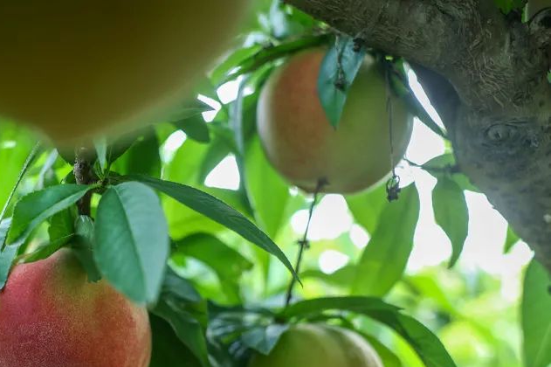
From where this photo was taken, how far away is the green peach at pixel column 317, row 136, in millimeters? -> 587
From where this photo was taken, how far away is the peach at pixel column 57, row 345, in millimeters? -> 477
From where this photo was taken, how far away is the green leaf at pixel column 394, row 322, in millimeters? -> 570
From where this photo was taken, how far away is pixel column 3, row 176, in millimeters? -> 642
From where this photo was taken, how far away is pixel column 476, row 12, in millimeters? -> 464
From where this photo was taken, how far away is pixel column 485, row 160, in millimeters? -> 495
